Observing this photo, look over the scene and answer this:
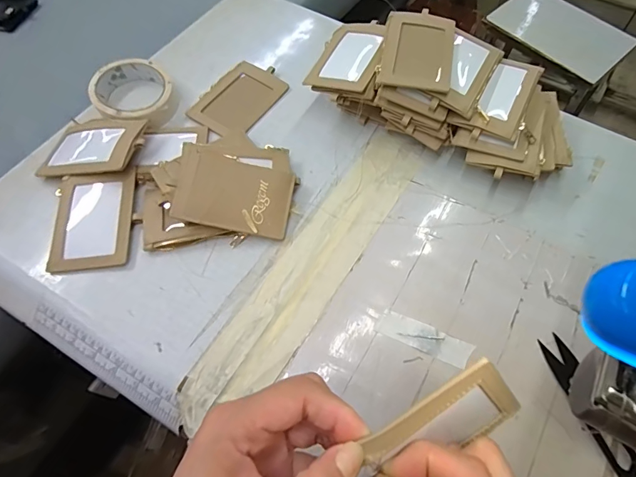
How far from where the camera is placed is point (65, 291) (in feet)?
1.306

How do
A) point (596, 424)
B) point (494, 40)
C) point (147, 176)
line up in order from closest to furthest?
point (596, 424), point (147, 176), point (494, 40)

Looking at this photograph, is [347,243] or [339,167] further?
[339,167]

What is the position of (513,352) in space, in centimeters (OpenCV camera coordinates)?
(17.7, 10.2, 34.9)

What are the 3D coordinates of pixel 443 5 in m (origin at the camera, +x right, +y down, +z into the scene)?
(0.368, -0.679, 1.123)

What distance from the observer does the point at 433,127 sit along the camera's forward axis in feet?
1.345

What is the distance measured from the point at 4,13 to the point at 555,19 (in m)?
1.193

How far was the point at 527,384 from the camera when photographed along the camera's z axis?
1.106 feet

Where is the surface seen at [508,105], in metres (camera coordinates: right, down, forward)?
(0.200, -0.140, 0.401)

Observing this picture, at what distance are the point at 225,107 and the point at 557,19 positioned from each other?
39.32 inches

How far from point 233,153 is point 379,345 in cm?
24.5

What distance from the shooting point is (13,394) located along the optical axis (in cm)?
64.1

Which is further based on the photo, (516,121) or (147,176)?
(147,176)

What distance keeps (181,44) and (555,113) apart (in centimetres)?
48.4

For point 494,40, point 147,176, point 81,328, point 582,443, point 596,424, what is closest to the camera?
point 596,424

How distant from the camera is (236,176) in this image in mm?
411

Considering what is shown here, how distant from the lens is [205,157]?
41.1 centimetres

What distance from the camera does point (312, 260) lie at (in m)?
0.399

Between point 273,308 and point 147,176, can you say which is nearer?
point 273,308

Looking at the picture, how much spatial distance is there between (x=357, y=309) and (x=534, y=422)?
0.176 m

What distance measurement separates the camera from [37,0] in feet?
2.237

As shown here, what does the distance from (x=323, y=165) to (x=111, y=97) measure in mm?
285

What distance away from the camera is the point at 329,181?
0.442 meters
